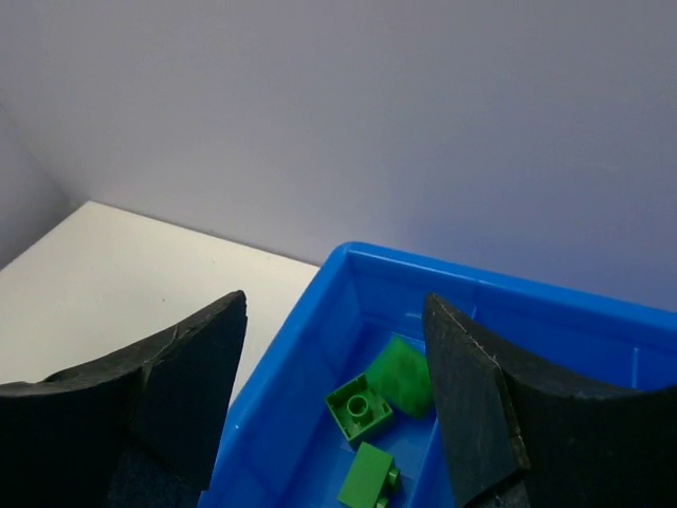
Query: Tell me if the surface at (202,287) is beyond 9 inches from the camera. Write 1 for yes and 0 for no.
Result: 1
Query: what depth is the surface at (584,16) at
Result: 0.164 meters
